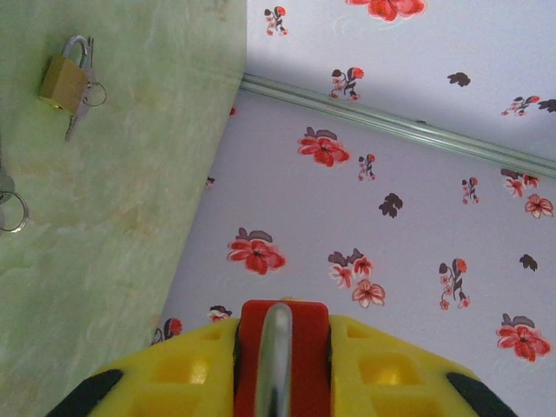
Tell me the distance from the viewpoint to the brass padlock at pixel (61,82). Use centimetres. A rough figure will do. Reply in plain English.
The distance between the lens and the brass padlock at pixel (61,82) is 18cm.
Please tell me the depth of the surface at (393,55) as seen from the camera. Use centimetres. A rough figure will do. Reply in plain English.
The z-distance from the camera to the surface at (393,55) is 61cm.
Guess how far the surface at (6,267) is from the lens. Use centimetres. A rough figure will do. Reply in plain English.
Judging by eye, the surface at (6,267) is 19cm from the camera.
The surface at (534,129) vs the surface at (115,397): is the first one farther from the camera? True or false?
True
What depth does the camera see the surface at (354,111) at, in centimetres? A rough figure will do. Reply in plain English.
Measured from the camera, the surface at (354,111) is 77cm away.
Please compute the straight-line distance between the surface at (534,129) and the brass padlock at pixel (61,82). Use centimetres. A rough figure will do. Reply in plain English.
The vector from the surface at (534,129) to the brass padlock at pixel (61,82) has a length of 83cm.
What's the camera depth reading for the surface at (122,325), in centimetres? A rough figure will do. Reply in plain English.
Looking through the camera, the surface at (122,325) is about 41cm away.
